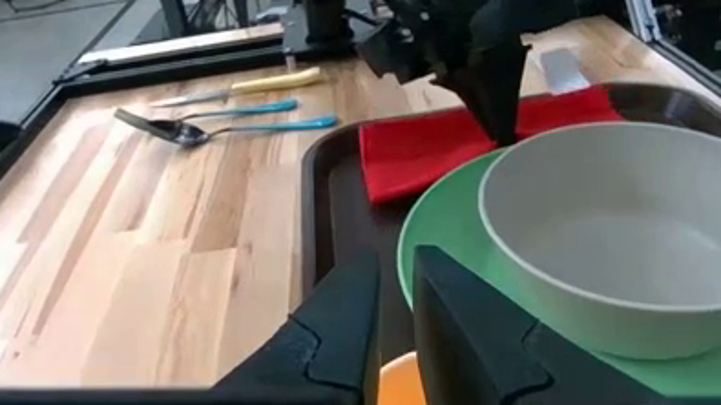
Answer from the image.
1. lateral offset of the bowl at [656, 230] from the gripper fingers?
Maybe 19.3 cm to the right.
2. lateral offset of the tray at [347, 227] from the gripper fingers?
Maybe 1.3 cm to the left.
3. From the tips of the fingers, how far forward along the approach axis is the bowl at [656, 230]?
I'd say 25.9 cm.
4. what's the forward distance to the tray at [347, 227] from the fingertips along the gripper's pointing direction
Around 33.3 cm to go.
